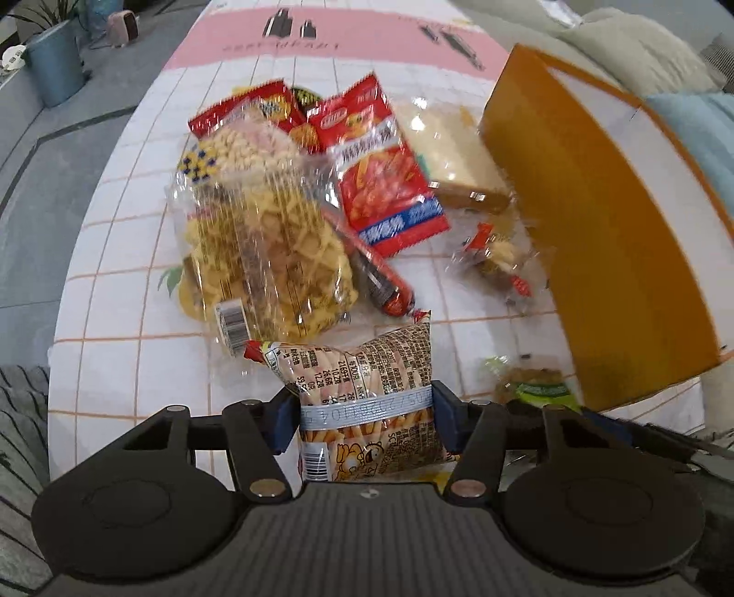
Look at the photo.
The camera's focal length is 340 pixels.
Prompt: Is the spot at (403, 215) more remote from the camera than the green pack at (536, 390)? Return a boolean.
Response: true

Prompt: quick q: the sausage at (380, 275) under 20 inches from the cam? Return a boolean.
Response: true

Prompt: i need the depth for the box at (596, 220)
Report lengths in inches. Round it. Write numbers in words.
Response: seven inches

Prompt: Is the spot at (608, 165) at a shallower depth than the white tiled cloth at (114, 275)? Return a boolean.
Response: true

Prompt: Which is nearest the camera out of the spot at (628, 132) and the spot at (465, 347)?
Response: the spot at (465, 347)

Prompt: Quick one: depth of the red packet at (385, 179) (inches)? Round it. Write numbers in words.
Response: eight inches

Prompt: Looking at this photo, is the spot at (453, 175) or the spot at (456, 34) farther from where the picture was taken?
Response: the spot at (456, 34)

